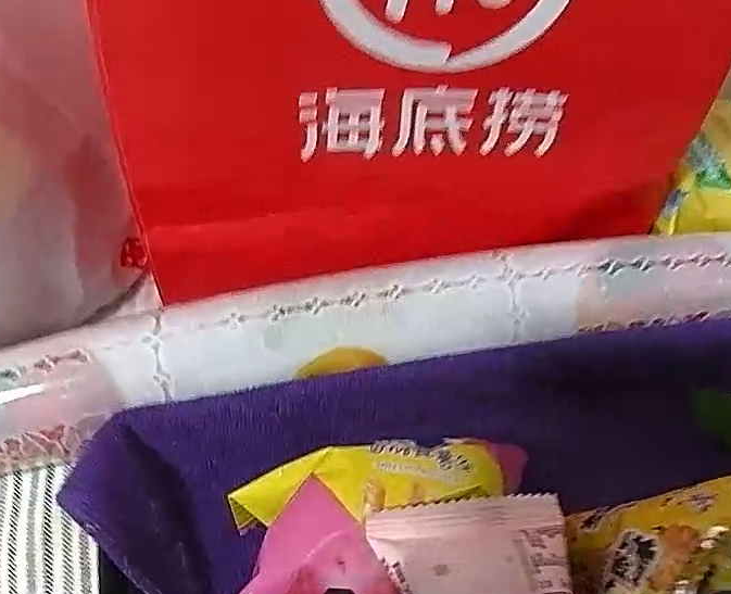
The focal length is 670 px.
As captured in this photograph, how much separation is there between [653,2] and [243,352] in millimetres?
181

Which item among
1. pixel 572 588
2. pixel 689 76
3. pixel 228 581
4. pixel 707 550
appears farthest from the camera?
pixel 689 76

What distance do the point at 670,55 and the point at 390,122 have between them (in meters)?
0.104

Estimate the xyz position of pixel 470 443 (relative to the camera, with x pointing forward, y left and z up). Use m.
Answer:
(0.181, -0.029, -0.041)

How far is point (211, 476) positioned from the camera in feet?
0.713

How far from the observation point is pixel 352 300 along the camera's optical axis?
0.226 metres

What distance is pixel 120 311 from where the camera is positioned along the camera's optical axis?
0.975 ft

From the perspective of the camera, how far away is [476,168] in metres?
0.250

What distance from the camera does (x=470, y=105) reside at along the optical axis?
0.231 metres

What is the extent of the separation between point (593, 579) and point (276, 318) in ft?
0.423

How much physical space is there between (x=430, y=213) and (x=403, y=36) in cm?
7.8

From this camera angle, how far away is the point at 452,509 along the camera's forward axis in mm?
155

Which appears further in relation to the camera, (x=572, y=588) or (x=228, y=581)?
(x=228, y=581)

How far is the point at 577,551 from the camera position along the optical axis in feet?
0.560

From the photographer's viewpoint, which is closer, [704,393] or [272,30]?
[272,30]

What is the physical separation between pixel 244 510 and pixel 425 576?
68 mm

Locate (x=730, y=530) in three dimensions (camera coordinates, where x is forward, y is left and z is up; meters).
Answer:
(0.133, -0.086, -0.054)

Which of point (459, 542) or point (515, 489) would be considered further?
point (515, 489)

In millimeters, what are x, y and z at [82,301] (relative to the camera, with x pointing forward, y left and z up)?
(273, 124, 3)

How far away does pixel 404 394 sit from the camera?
224 millimetres

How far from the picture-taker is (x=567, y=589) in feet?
0.471

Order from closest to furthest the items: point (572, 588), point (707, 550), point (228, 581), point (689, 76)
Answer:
point (707, 550)
point (572, 588)
point (228, 581)
point (689, 76)
